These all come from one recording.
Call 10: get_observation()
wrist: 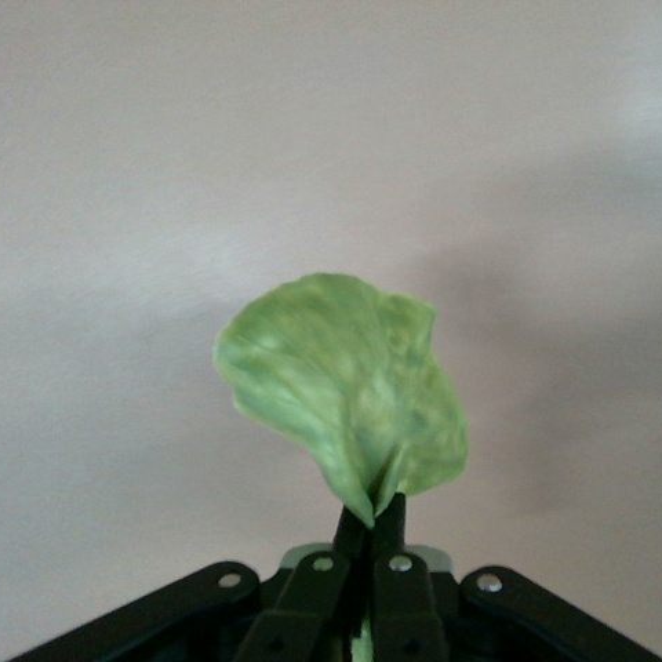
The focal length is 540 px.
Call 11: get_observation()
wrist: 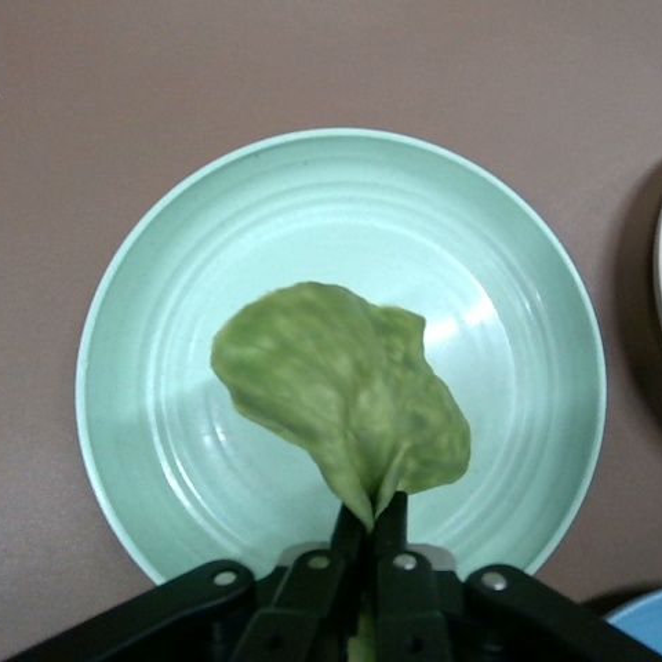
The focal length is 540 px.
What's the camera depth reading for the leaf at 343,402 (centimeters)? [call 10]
13.5

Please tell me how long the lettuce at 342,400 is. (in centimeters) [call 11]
6.4

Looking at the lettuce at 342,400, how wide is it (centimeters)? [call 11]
4.5

